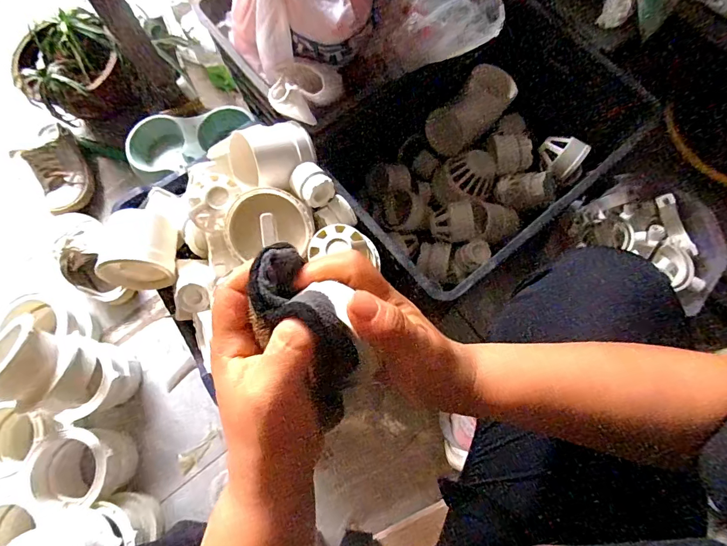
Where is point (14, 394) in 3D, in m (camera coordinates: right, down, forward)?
(-0.526, 0.183, 0.607)

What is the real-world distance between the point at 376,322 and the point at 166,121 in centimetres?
87.0

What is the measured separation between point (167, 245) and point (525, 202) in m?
0.656

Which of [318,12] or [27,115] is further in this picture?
[27,115]

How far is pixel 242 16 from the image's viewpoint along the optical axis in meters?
0.631

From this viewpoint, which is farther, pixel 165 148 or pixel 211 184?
pixel 165 148

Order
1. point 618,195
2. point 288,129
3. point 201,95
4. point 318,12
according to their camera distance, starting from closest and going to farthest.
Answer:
point 318,12
point 288,129
point 618,195
point 201,95

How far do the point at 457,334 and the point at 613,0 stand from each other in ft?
1.652

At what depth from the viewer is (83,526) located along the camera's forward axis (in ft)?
2.098

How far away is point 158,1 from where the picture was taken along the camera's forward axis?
1.044 metres

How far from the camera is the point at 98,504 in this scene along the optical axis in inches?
26.47

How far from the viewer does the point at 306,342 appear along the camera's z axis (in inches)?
7.72

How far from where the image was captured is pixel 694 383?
251 mm

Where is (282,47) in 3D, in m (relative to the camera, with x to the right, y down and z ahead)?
(-0.120, -0.336, 0.601)

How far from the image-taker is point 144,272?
25.51 inches

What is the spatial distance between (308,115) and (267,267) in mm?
475

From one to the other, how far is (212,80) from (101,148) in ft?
1.017

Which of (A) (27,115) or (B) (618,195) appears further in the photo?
(A) (27,115)

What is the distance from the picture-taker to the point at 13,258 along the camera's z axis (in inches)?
35.10

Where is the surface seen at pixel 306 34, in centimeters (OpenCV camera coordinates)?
(-8.1, -33.7, 56.8)

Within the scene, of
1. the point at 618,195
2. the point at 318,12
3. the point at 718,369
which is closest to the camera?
the point at 718,369

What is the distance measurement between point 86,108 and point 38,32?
0.178 m

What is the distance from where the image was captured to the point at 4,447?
73.3 cm
